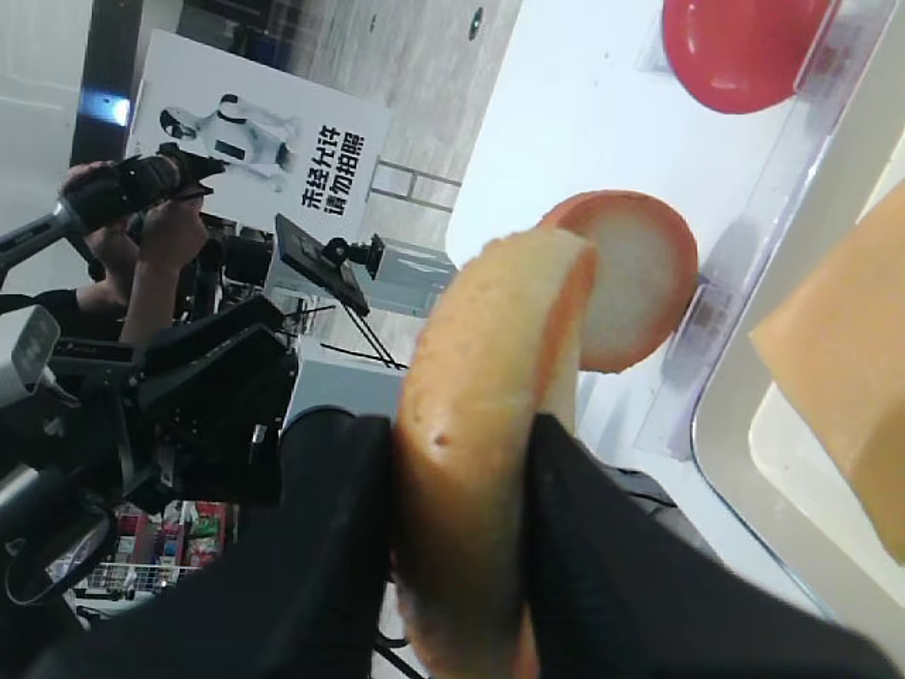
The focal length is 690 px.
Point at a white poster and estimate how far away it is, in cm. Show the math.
Location: (297, 142)
Endpoints: (228, 218), (277, 71)
Size in pixels = sqrt((277 - 228)^2 + (218 - 71)^2) = 155 px
Actual size ≈ 68.6 cm
Distance = focal length * actual size / size in pixels = 690 * 68.6 / 155 = 305.4 cm
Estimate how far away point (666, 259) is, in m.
0.348
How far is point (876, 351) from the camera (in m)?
0.207
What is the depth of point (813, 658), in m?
0.053
